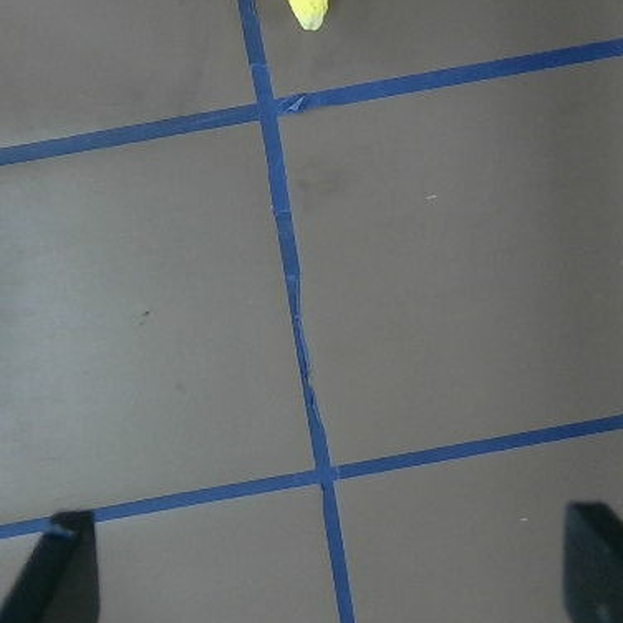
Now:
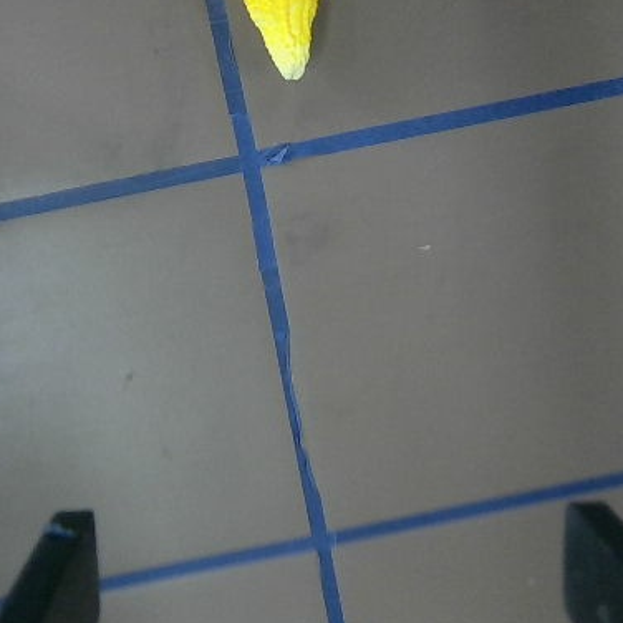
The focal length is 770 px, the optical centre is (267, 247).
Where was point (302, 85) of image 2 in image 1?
[319, 36]
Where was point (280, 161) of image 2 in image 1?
[296, 110]
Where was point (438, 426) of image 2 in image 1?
[438, 369]
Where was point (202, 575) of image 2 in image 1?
[211, 506]
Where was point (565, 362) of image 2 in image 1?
[561, 310]
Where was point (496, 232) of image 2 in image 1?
[499, 184]
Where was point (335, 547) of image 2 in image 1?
[337, 481]
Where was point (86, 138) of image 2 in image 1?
[113, 82]
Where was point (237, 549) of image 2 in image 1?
[244, 482]
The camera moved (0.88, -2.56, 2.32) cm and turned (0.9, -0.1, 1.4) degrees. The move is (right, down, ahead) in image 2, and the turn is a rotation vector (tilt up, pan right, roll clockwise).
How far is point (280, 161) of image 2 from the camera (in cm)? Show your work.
Match in image 1: (296, 110)
Lens distortion: small
Without the rotation = (296, 110) rotated by (-0.9, 0.1, -1.4) degrees = (294, 122)
Parallax in y = 122 - 161 = -39 px
Pixels from centre = 122 - 247 = -125 px
Depth = (focal length * move down - pixels from centre * move ahead) / parallax = (770 * (-2.56) - (-125) * 2.32) / (-39) = (-1971.2 - (-290)) / (-39) = -1681.2 / (-39) = 43.1 cm
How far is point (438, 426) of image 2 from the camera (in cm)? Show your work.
Match in image 1: (438, 369)
Lens distortion: small
Without the rotation = (438, 369) rotated by (-0.9, 0.1, -1.4) degrees = (443, 377)
Parallax in y = 377 - 426 = -49 px
Pixels from centre = 377 - 247 = 130 px
Depth = (focal length * move down - pixels from centre * move ahead) / parallax = (770 * (-2.56) - 130 * 2.32) / (-49) = (-1971.2 - 301.6) / (-49) = -2272.8 / (-49) = 46.4 cm
